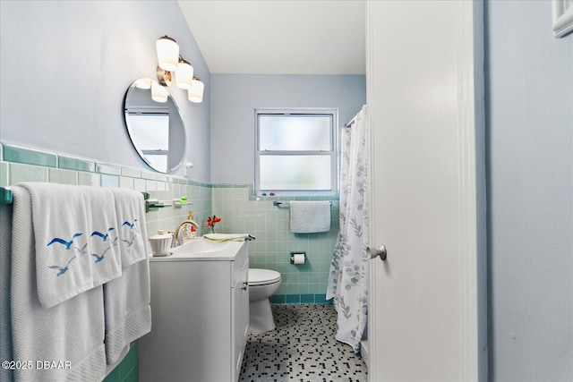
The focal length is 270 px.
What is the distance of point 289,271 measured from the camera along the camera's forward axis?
2691 millimetres

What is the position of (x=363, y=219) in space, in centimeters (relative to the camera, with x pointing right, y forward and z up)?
(58, 199, -21)

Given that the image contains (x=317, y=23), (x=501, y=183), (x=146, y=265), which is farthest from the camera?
(x=317, y=23)

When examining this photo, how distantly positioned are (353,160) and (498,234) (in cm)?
178

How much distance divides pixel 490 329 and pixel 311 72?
2.67 metres

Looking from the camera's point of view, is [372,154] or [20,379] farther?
[372,154]

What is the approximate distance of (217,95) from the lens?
8.92 feet

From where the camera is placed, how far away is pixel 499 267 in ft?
1.49

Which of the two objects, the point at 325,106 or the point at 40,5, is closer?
the point at 40,5

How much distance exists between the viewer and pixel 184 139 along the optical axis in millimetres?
1908

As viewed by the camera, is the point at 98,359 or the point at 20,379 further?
the point at 98,359

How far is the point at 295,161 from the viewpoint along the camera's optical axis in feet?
9.41

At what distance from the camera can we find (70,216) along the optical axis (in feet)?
2.23

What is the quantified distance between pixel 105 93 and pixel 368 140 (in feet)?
3.46

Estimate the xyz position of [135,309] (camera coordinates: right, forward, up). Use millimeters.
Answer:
(-543, 960, -426)

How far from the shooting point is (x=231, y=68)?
8.54ft

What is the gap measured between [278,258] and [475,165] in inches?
93.0

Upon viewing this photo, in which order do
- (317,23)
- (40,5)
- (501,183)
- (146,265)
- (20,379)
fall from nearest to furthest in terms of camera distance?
1. (501,183)
2. (20,379)
3. (40,5)
4. (146,265)
5. (317,23)

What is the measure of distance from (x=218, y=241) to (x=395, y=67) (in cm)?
138

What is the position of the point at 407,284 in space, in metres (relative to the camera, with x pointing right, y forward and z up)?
(0.33, 0.72, -0.25)

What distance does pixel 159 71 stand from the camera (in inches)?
59.2

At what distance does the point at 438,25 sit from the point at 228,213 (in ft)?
7.78

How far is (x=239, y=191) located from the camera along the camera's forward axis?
107 inches
